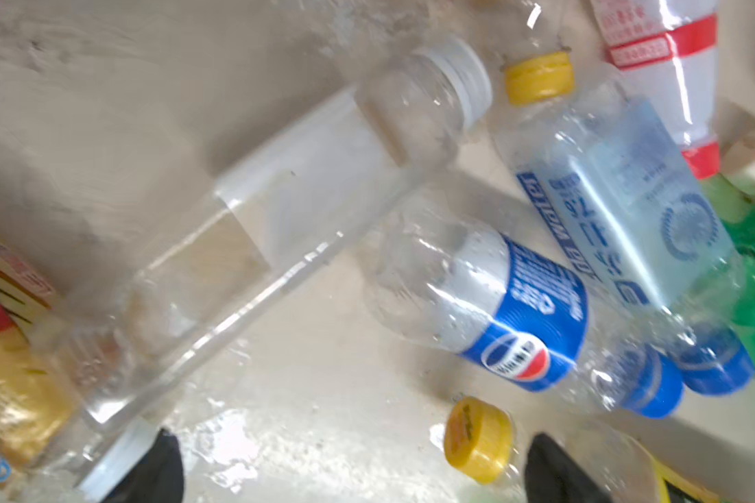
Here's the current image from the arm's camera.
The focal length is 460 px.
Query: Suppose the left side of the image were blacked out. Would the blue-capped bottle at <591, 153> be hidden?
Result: No.
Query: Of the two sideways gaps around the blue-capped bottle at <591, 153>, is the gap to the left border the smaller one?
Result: No.
